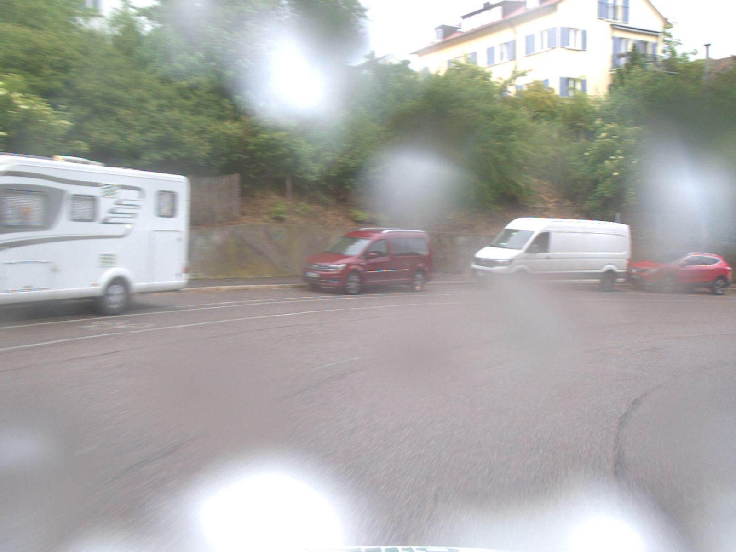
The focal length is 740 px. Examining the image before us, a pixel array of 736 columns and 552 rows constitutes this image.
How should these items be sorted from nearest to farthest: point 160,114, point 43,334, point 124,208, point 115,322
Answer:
point 43,334
point 115,322
point 124,208
point 160,114

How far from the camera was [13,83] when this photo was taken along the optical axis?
57.5 ft

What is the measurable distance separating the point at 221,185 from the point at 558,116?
21845mm

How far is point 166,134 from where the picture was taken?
22.3 meters

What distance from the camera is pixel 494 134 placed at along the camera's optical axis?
31.6 meters

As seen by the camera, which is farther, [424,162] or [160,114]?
[424,162]

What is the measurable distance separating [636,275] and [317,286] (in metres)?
14.4

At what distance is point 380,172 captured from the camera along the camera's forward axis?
3211 cm

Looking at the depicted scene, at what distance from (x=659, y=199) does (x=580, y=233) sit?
9.45 metres

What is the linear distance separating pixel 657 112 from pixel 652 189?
3.62 m

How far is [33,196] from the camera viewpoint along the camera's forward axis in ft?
41.6

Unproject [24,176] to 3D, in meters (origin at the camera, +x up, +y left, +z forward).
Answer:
(1.59, 5.77, 12.41)

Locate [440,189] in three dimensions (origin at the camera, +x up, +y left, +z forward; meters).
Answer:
(3.65, -3.23, 33.03)

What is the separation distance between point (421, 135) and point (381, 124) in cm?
228

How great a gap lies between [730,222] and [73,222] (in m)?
33.2

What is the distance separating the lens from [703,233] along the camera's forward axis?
1383 inches

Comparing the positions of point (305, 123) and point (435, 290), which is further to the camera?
point (305, 123)

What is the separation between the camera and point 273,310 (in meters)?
17.0

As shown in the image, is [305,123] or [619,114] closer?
[305,123]

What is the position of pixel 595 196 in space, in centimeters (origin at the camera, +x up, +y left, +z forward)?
(366, -1094, 3578)

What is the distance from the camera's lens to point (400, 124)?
102ft

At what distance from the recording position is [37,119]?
18.4 m

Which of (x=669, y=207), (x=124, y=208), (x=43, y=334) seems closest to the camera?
(x=43, y=334)
